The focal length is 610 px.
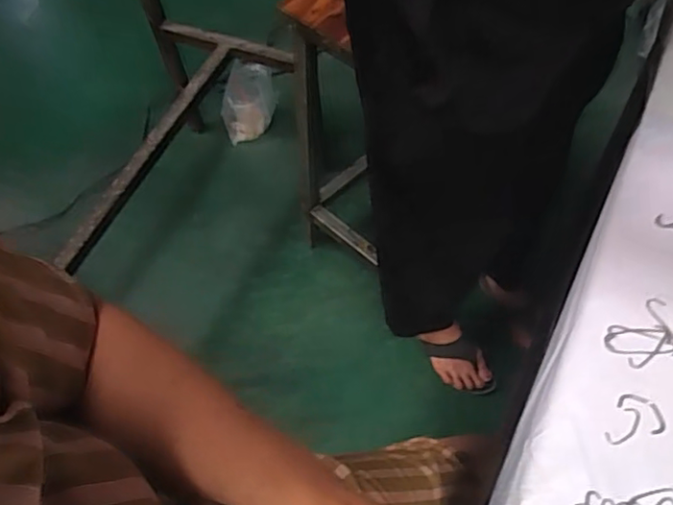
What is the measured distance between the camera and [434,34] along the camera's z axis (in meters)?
0.528

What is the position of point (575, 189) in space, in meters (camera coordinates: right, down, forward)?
(0.515, -0.133, 1.314)

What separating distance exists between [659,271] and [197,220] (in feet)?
4.234

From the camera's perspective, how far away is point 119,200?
115.7 cm

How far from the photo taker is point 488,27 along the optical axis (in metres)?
0.507

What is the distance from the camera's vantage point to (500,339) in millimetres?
1211

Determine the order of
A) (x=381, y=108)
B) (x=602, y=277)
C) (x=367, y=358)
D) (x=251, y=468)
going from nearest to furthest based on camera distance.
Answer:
(x=251, y=468)
(x=602, y=277)
(x=381, y=108)
(x=367, y=358)

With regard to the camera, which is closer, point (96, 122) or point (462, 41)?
point (462, 41)

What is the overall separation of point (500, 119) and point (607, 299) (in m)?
0.225

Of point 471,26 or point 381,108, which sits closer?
point 471,26

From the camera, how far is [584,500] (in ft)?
1.302

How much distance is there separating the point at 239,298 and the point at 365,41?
88.4cm

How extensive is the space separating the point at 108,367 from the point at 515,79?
1.388ft

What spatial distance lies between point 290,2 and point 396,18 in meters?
0.494

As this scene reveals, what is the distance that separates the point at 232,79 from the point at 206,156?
0.242 m

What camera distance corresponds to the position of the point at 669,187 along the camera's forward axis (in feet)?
1.724

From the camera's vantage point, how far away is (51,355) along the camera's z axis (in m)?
0.297

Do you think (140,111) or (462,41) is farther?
(140,111)

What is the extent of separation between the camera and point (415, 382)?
129.3cm

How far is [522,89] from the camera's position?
571 mm

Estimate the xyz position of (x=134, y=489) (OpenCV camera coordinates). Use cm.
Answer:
(-9.3, 10.9, 27.9)

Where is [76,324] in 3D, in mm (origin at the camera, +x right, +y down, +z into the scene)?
(-140, 39, 332)

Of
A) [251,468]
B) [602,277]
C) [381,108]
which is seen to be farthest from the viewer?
[381,108]
